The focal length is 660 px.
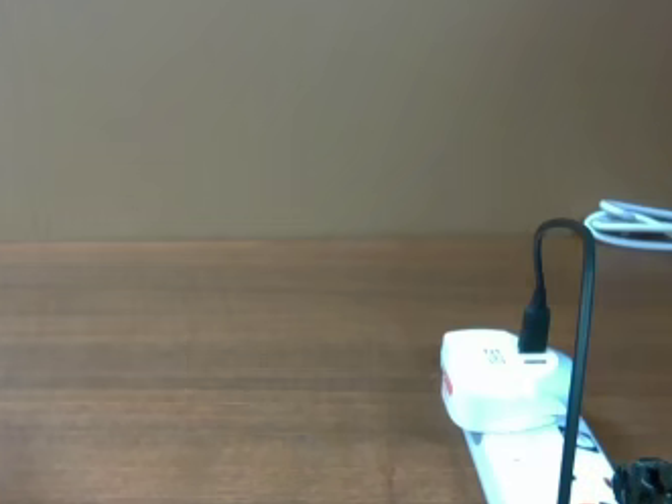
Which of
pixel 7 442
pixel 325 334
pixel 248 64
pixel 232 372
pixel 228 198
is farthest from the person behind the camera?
pixel 228 198

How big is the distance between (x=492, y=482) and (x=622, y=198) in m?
0.432

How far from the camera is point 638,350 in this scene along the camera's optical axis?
1.590 ft

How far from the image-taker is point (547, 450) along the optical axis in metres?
0.345

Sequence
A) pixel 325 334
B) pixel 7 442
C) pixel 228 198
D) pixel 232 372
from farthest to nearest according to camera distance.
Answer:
pixel 228 198 → pixel 325 334 → pixel 232 372 → pixel 7 442

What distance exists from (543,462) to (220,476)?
169 mm

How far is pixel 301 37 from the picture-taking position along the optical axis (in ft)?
1.891

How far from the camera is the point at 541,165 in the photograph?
2.137 feet

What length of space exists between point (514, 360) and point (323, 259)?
0.898ft

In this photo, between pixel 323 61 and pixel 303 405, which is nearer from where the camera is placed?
pixel 303 405

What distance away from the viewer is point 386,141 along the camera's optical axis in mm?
625

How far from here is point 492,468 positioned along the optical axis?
1.110ft

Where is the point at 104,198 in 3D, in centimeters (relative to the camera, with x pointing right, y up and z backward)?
(-22.2, 5.1, -62.0)

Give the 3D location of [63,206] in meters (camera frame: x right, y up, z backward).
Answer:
(-0.261, 0.044, -0.619)

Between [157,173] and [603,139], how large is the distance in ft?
1.412

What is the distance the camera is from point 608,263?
0.617m

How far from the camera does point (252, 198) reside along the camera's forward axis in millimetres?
635

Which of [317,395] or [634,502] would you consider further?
[317,395]

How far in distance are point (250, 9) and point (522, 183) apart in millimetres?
309

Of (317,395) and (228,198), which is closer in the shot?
(317,395)

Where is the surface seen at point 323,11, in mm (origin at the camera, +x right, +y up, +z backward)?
(-11, 209, -569)

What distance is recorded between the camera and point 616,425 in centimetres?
40.7

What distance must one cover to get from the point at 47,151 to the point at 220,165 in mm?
159
